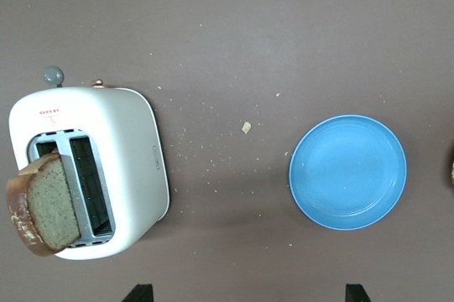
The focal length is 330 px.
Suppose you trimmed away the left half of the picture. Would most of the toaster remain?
No
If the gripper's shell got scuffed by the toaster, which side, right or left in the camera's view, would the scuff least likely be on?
Right
